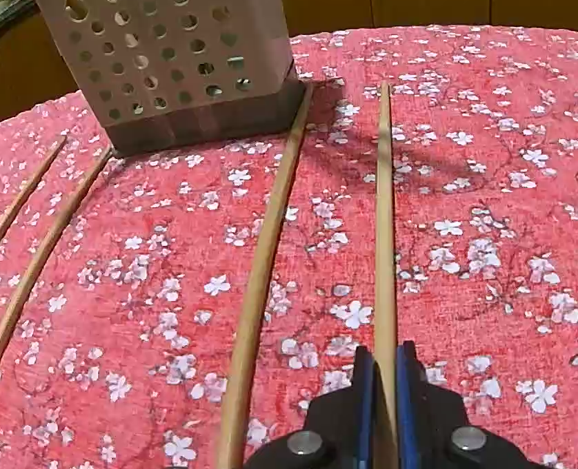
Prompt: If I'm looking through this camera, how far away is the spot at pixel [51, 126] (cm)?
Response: Approximately 36.2 centimetres

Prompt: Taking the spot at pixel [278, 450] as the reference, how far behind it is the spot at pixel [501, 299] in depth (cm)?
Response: Approximately 5.3 centimetres

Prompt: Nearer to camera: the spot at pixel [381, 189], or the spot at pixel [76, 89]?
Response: The spot at pixel [381, 189]

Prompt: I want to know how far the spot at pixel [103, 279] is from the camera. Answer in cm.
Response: Approximately 18.8 centimetres

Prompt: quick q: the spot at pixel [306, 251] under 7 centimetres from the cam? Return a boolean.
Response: False

